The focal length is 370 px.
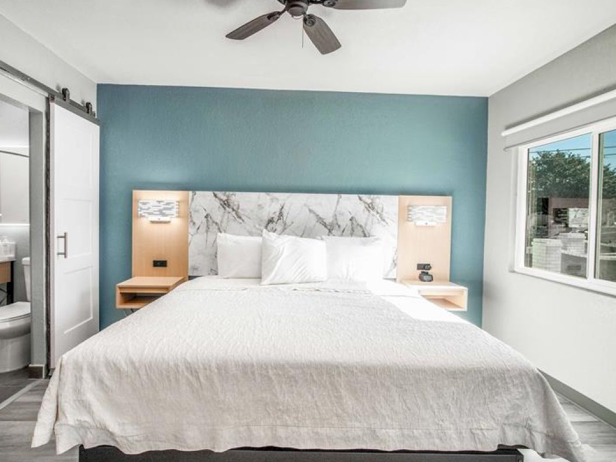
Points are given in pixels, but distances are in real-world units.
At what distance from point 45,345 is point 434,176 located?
12.4 feet

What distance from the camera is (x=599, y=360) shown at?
8.25 feet

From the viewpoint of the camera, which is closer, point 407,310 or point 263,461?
point 263,461

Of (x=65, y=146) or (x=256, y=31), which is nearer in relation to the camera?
(x=256, y=31)

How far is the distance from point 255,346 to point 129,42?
2.44 metres

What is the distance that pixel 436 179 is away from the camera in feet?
12.6

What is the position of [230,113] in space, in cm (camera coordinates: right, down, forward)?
(-78, -117, 365)

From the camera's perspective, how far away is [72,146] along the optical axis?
309cm

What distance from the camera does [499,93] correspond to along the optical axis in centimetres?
367

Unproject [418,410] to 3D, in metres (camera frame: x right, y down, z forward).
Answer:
(0.45, 0.74, 1.54)

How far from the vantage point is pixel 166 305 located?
2257mm

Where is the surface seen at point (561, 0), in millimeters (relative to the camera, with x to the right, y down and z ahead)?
(1451, -1322, 2170)

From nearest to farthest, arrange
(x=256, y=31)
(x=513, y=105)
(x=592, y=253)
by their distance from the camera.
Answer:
(x=256, y=31) → (x=592, y=253) → (x=513, y=105)

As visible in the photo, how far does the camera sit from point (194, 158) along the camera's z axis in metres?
3.65

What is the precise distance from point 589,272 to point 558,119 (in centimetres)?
118

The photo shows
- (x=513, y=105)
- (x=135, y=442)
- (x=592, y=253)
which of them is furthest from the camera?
(x=513, y=105)

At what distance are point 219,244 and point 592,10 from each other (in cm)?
307

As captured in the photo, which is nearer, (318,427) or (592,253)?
(318,427)

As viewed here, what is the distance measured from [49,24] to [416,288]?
3.49 m

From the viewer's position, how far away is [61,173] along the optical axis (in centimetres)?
292

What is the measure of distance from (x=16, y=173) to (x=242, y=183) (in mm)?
2628

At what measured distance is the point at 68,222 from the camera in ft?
9.96

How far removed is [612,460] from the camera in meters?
2.08
